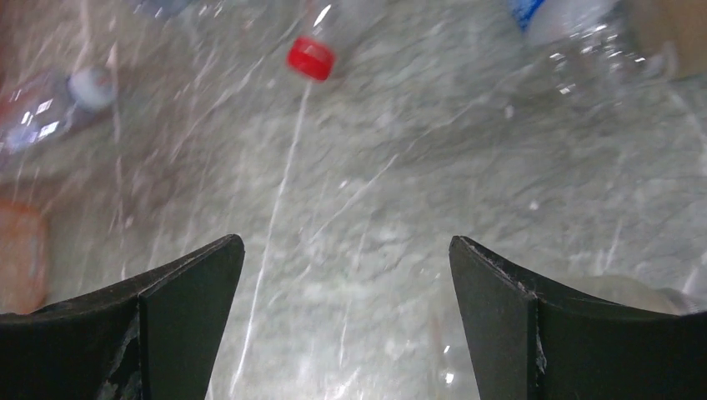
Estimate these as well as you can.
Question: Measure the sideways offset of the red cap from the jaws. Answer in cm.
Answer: 2.9 cm left.

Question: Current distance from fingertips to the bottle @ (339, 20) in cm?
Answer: 21.7 cm.

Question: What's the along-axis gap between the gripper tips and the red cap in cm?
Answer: 15.1 cm.

